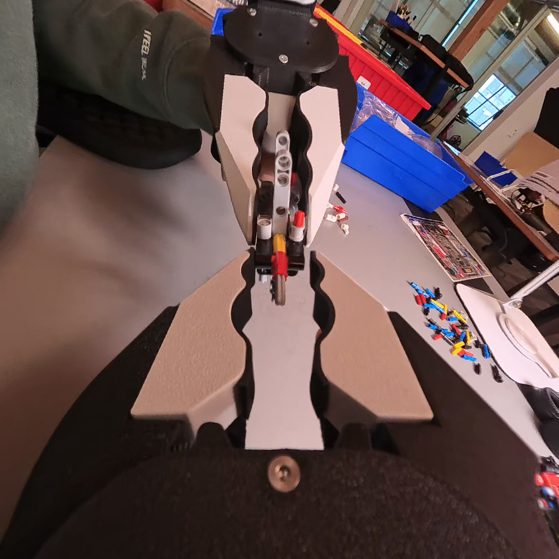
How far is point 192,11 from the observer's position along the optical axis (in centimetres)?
56.5

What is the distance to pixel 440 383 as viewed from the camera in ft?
0.226

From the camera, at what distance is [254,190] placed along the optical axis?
14.5 centimetres

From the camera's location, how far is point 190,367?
0.074 m

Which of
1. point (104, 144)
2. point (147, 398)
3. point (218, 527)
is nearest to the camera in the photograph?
point (218, 527)

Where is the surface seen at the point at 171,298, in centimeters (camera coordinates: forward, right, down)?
(20.4, -7.8, 1.3)

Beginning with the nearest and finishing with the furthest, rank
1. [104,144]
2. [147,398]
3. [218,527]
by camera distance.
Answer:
1. [218,527]
2. [147,398]
3. [104,144]

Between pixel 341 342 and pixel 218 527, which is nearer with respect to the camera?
pixel 218 527

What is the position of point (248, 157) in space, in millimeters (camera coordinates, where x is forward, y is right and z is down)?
(149, -17, -66)

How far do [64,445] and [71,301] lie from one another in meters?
0.141

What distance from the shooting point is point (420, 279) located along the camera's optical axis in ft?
1.368

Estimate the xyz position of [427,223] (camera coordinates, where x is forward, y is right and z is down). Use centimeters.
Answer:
(59.3, 32.1, -12.2)

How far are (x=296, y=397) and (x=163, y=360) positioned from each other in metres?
0.149

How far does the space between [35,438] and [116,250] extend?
121mm

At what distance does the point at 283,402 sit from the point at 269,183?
147 mm

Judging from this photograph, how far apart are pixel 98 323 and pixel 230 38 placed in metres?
0.189

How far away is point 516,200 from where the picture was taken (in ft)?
5.983

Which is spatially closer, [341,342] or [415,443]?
[415,443]

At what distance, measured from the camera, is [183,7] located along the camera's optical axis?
0.560 metres

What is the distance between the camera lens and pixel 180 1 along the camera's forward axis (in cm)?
55.4

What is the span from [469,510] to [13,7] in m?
0.268

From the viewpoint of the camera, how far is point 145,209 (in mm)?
243
